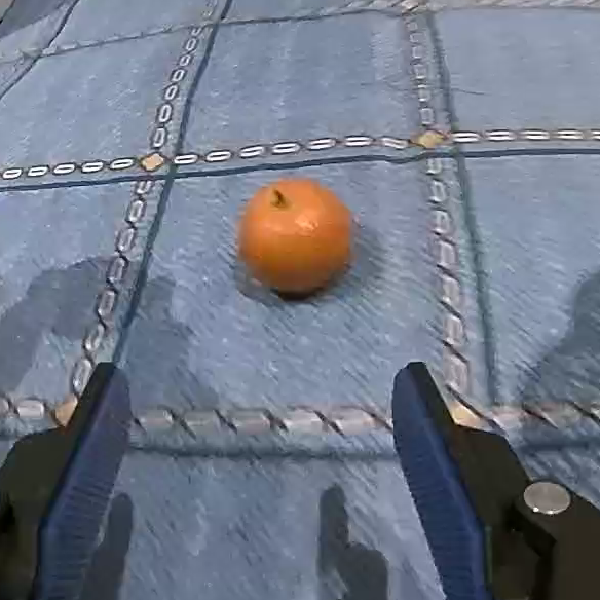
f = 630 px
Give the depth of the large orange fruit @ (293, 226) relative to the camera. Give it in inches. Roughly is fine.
8
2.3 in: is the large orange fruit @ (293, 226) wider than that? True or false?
false
